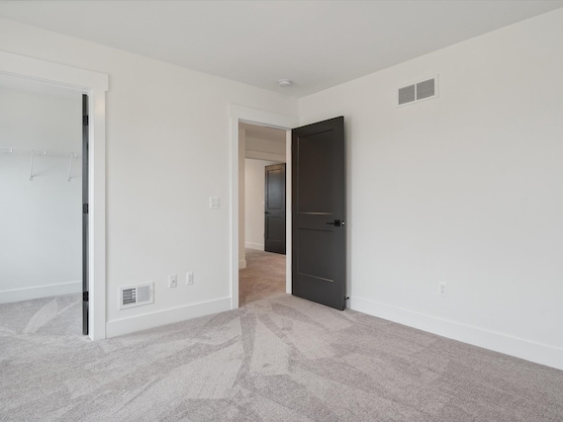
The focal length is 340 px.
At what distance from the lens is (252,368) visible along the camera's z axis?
242 centimetres

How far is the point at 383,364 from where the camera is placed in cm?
249

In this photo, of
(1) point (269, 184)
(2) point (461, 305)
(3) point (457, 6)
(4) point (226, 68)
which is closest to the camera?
(3) point (457, 6)

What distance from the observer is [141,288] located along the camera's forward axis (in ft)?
10.5

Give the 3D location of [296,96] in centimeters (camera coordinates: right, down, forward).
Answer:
(19, -146, 438)

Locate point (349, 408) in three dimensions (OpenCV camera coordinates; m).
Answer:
(0.39, 1.12, 1.95)

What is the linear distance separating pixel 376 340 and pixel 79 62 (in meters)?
3.42

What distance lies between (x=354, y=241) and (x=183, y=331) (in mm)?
1995

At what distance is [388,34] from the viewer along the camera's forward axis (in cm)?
275

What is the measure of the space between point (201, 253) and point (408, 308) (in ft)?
7.01

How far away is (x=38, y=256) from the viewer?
4.28 m

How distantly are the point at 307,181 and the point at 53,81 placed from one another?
8.69ft

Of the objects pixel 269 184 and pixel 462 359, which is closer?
pixel 462 359

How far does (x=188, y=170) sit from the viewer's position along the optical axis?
3.48 metres

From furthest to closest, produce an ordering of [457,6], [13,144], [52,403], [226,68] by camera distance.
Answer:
1. [13,144]
2. [226,68]
3. [457,6]
4. [52,403]

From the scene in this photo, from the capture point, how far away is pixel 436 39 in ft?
9.33

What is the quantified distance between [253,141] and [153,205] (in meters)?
3.90

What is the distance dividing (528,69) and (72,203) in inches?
200

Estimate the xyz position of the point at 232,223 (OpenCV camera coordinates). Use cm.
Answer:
(-55, 14, 380)

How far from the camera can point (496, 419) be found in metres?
1.86

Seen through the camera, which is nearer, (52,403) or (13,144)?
(52,403)

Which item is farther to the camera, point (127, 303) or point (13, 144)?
point (13, 144)

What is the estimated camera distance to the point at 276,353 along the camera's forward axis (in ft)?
8.76
